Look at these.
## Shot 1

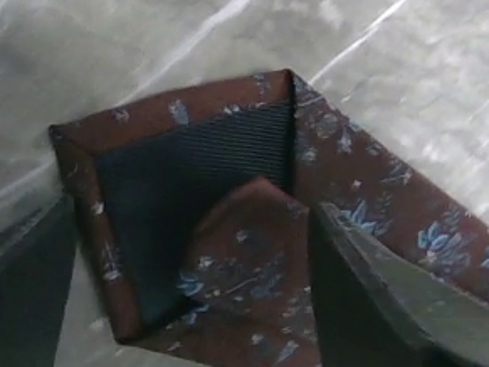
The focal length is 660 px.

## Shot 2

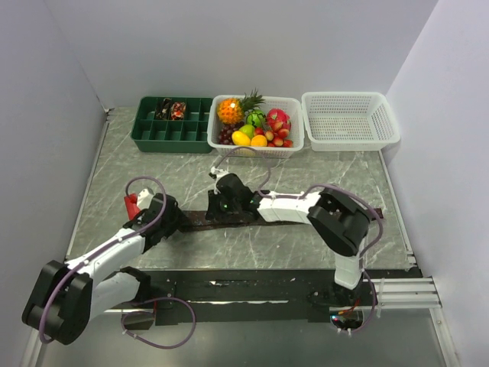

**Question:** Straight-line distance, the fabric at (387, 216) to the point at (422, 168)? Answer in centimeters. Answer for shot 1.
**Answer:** 2.2

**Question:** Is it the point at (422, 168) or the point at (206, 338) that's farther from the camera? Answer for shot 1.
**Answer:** point at (422, 168)

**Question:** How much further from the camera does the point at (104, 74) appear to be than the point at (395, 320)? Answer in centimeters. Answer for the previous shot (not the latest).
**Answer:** 6.1

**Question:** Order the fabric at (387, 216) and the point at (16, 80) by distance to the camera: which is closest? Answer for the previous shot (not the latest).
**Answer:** point at (16, 80)

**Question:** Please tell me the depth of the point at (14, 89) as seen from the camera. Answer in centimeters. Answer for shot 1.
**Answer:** 13.6

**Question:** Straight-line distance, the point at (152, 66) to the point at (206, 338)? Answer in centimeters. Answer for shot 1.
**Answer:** 7.3

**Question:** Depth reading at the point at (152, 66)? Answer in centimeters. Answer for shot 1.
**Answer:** 14.9

